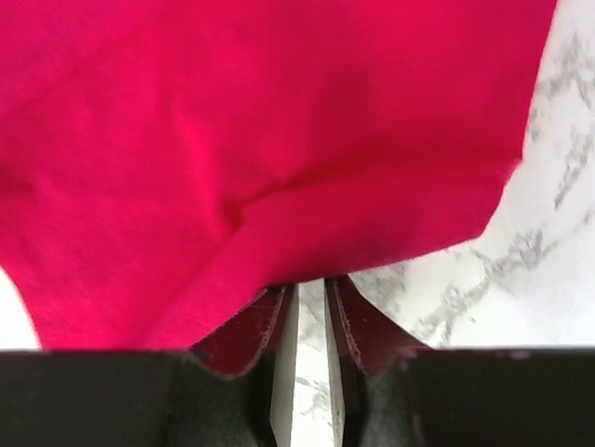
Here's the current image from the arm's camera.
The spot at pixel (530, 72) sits 132 mm from the camera.
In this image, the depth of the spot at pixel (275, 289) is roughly 115 mm.
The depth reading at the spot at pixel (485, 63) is 131 mm.
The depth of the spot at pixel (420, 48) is 130 mm.
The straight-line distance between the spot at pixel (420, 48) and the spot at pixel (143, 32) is 85 mm.
